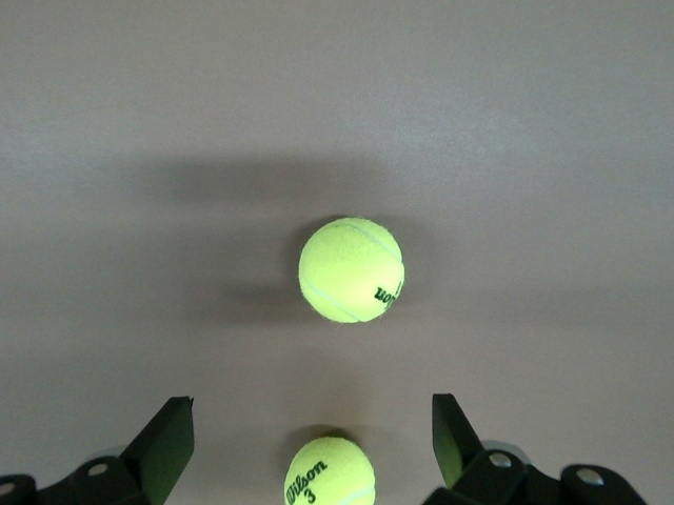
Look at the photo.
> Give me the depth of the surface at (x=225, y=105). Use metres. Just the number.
0.275
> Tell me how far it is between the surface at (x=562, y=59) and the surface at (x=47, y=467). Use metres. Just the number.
0.507
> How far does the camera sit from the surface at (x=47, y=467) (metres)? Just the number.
0.345
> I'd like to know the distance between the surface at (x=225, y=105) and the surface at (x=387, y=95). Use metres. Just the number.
0.109
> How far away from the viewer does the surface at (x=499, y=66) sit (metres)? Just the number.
0.264
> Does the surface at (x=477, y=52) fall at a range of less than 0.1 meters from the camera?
no
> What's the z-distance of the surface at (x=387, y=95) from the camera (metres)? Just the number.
0.270
